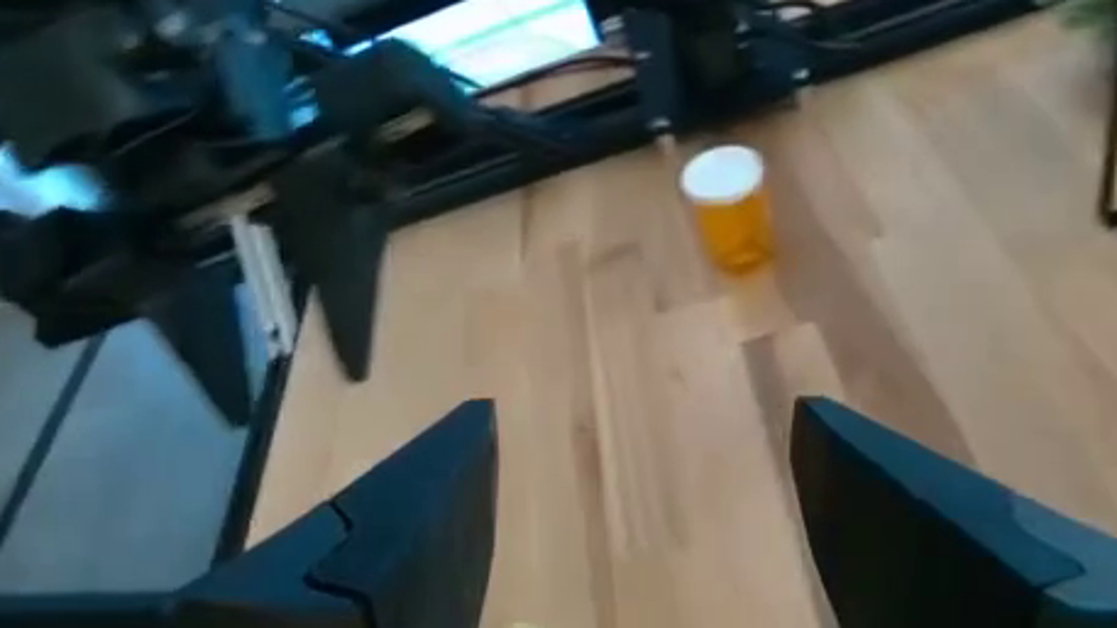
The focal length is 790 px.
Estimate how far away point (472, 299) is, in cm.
55.8
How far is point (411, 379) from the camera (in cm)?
52.3
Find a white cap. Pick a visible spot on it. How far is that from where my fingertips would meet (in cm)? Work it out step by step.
Where the fingertips would meet: at (657, 429), depth: about 10.9 cm
White cap: at (722, 174), depth: about 45.3 cm
Forward = object depth - fingertip depth = 45.3 - 10.9 = 34.4 cm
Right of the fingertips: about 7.0 cm
Down from the fingertips: about -8.7 cm
Distance = sqrt(forward^2 + right^2 + down^2) = sqrt(34.4^2 + 7.0^2 + (-8.7)^2) = 36.2 cm
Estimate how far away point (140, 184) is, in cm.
25.6
